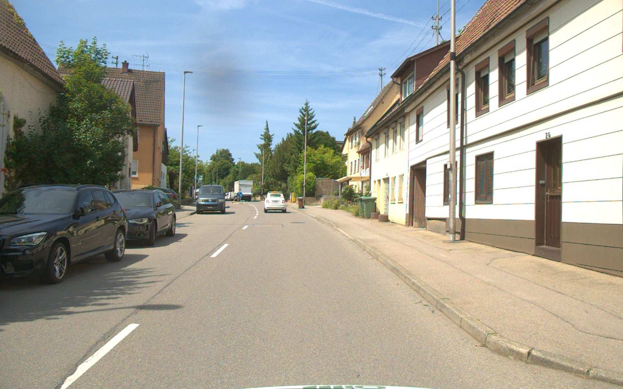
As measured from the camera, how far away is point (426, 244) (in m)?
13.8

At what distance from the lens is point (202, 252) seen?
13.0 meters

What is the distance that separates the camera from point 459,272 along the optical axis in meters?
9.20

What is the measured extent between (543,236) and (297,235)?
937cm

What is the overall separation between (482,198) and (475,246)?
1523 mm

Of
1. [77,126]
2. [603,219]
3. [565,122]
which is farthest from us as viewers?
[77,126]

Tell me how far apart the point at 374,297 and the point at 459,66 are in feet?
31.6

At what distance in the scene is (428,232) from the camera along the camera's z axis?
672 inches

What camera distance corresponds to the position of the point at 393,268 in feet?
34.3

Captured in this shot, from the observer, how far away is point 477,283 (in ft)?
26.5

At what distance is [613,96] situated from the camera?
855 centimetres

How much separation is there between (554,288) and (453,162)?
24.0ft

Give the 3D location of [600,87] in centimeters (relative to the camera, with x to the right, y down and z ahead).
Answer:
(486, -169, 895)

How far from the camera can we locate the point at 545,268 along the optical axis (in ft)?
29.9

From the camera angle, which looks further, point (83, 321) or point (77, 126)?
point (77, 126)

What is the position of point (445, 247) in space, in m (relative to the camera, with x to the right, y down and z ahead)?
(3.18, 1.32, 12.94)

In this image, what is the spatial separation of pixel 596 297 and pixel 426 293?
2.24 meters

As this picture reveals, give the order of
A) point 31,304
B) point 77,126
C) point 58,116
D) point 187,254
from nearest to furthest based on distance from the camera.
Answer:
point 31,304
point 187,254
point 77,126
point 58,116

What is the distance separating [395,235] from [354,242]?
5.29ft

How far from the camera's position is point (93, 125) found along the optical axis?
19.3 metres

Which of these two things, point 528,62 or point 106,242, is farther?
point 528,62

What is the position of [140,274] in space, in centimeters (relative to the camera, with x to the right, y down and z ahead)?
(-321, 144, 957)
